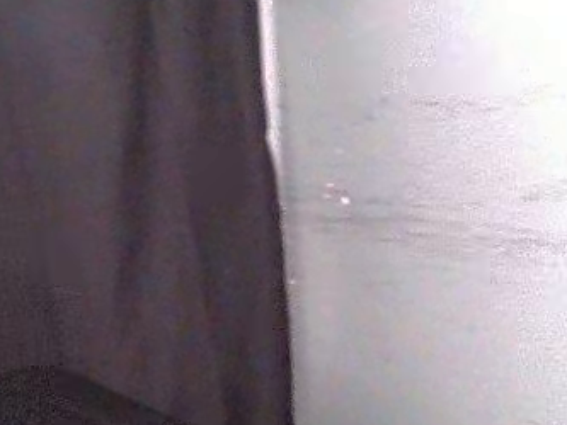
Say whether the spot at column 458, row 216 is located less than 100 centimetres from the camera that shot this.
Yes
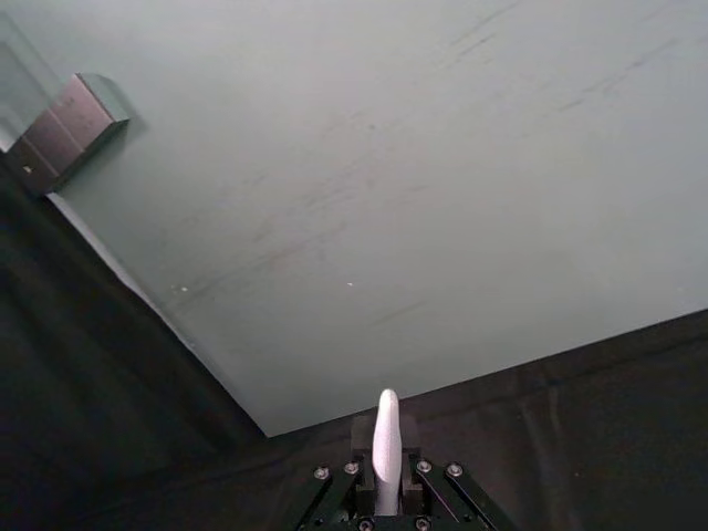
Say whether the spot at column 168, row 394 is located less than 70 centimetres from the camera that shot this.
No
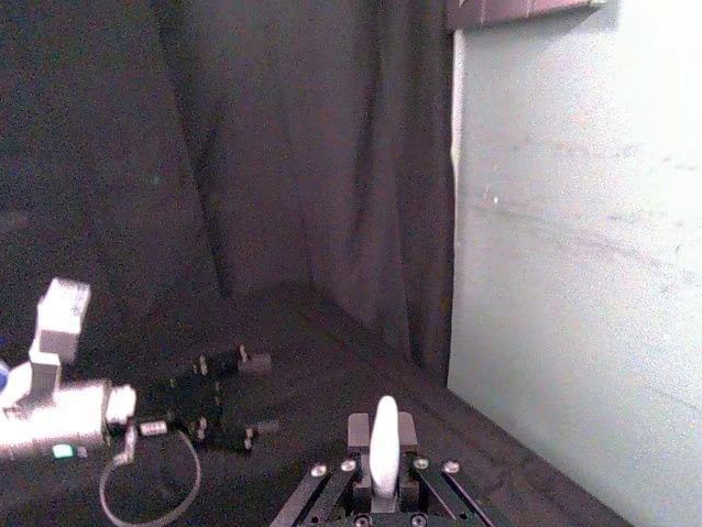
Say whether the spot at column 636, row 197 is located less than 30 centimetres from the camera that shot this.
No
